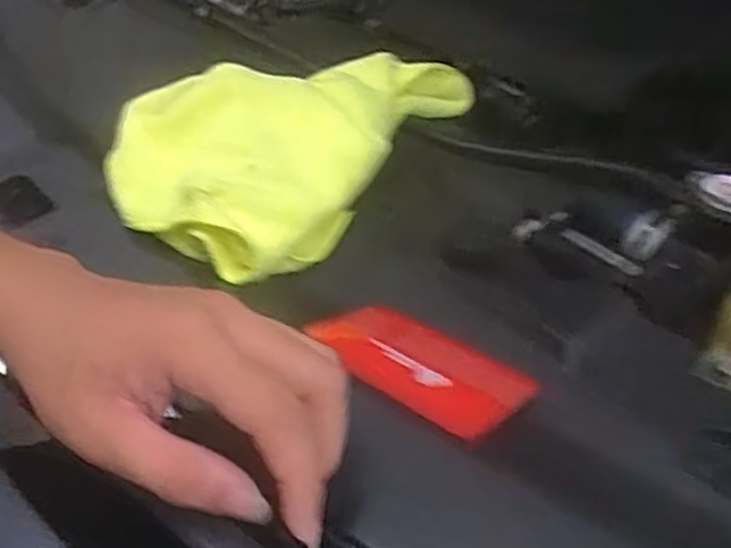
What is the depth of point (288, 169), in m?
0.474
